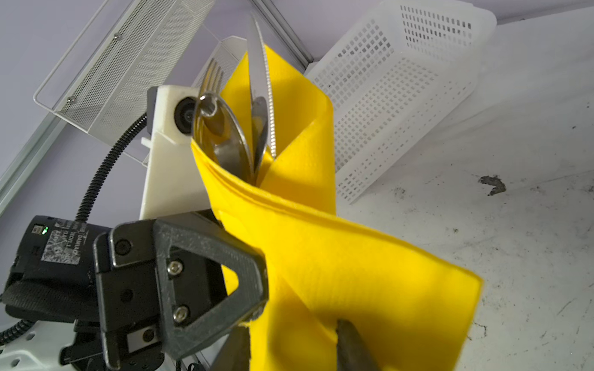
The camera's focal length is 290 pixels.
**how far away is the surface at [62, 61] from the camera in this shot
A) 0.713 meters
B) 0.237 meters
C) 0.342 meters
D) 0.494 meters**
D

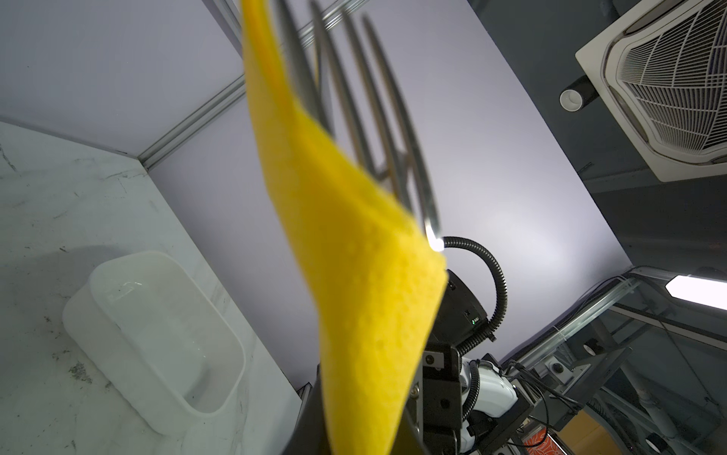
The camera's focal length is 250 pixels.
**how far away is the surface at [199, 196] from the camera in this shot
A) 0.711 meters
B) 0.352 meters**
A

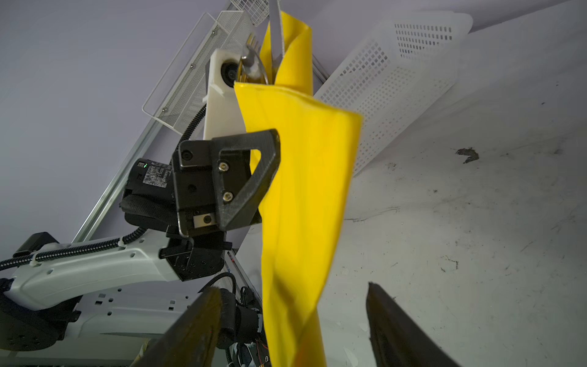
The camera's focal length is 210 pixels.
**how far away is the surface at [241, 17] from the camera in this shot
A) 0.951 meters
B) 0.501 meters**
B

